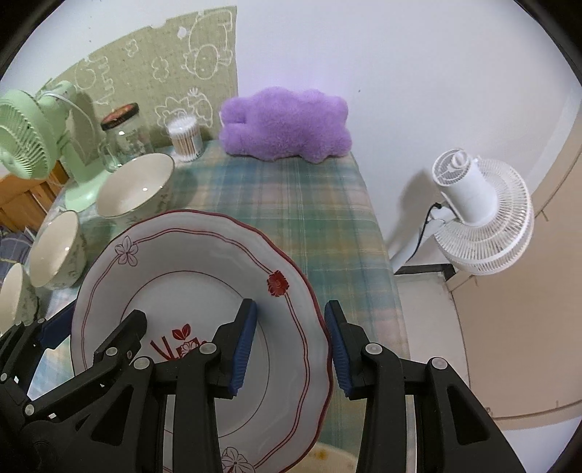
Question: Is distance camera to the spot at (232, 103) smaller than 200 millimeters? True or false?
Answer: False

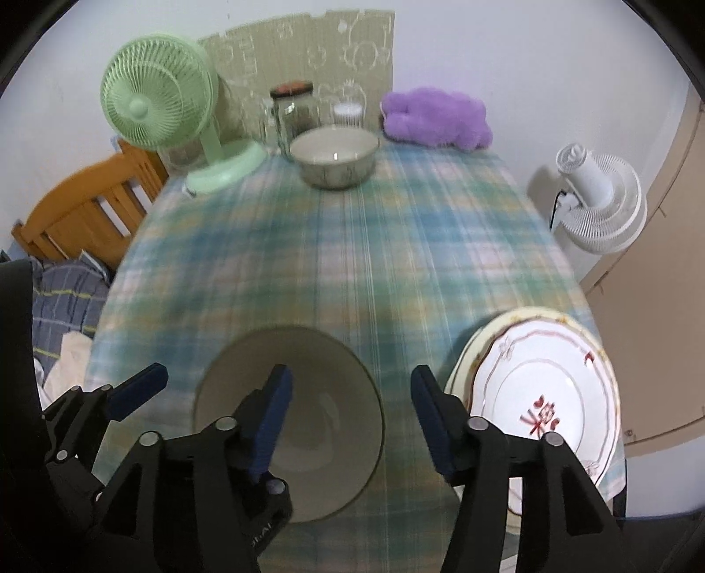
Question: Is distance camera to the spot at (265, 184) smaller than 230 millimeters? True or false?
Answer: False

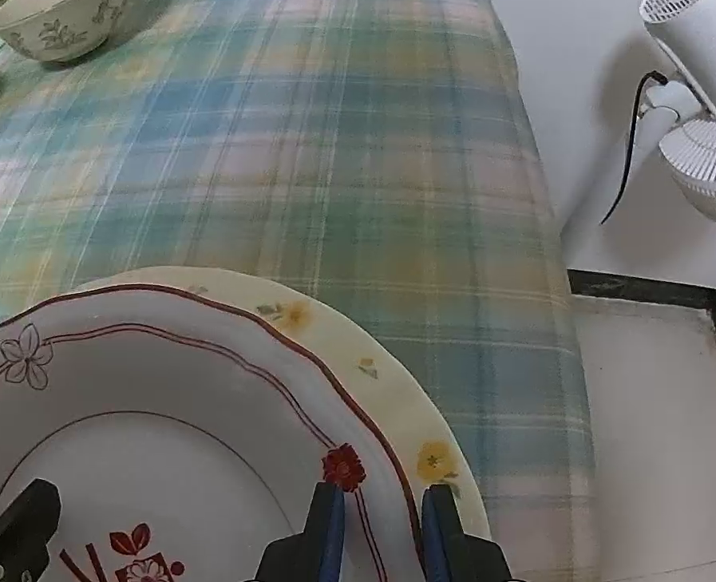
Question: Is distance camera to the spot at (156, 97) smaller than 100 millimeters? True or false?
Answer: False

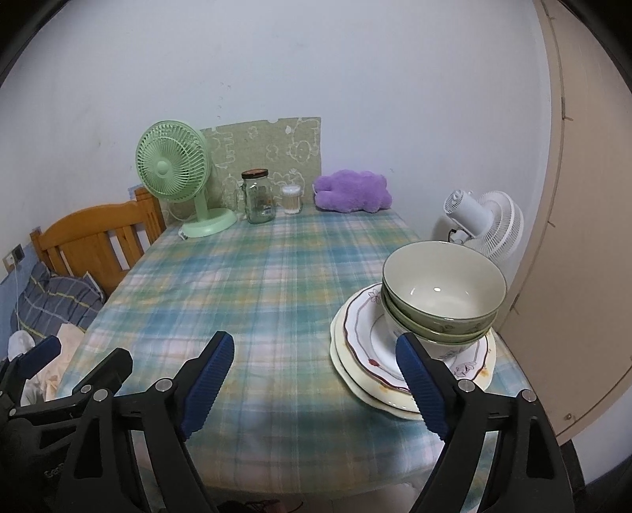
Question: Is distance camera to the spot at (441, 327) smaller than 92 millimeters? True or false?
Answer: False

